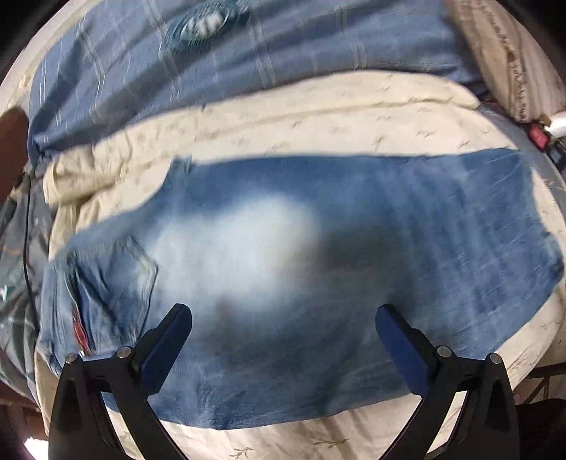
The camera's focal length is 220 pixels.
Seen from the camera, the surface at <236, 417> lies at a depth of 9.8cm.
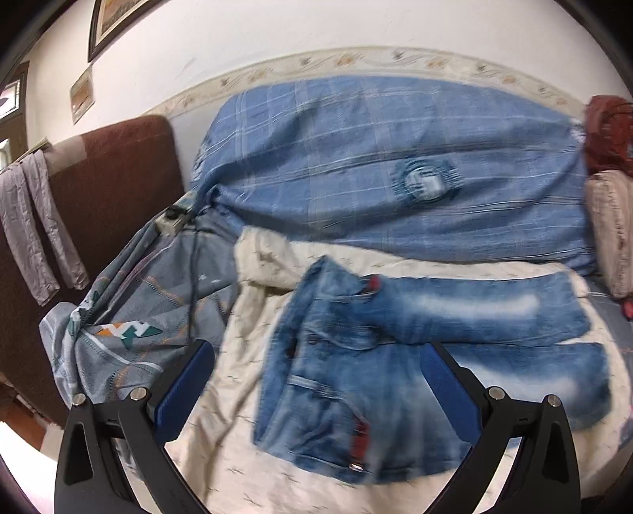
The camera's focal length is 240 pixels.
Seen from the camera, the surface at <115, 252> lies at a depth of 55.6cm.
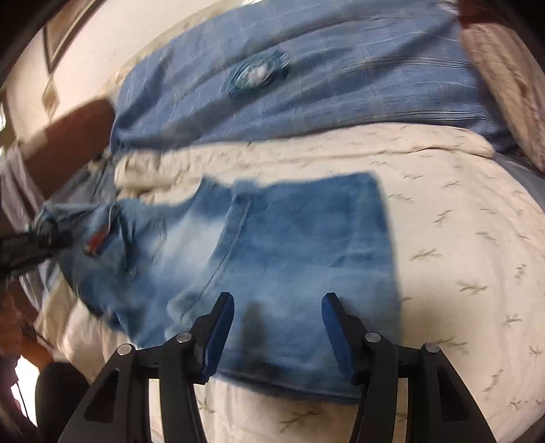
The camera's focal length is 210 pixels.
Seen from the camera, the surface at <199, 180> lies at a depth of 41.0cm.
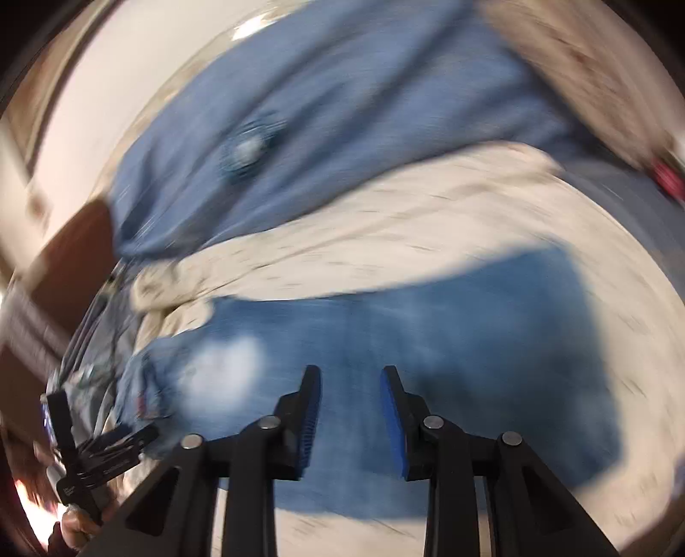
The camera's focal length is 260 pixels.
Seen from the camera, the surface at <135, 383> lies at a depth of 28.9cm.
